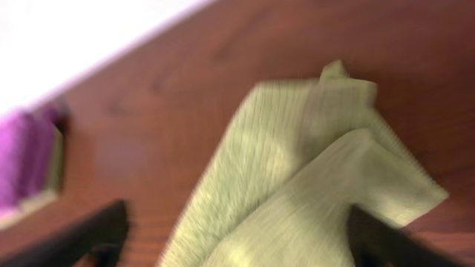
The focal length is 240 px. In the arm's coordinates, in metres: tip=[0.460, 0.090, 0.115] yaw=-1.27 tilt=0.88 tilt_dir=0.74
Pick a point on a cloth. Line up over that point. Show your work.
Cloth: at (312, 156)
Going straight down, the gripper lands at: (301, 219)
Offset right in the picture ≈ 0.013 m
Offset up in the picture ≈ 0.050 m
Picture right, in the arm's axes = (cos(yaw), sin(yaw)) = (cos(-1.27), sin(-1.27)) = (0.296, -0.955)
Picture up, in the arm's axes = (-sin(yaw), cos(yaw)) = (0.955, 0.296)
Move = offset right × picture right + offset up × picture up = 0.013 × (0.296, -0.955) + 0.050 × (0.955, 0.296) = (0.052, 0.002) m
Target = tip + move = (0.460, 0.090) + (0.052, 0.002) = (0.512, 0.092) m
Distance to move = √(0.052² + 0.002²) = 0.052 m
Lined up before the move (within 0.02 m)? 0.052 ≥ 0.02, so no
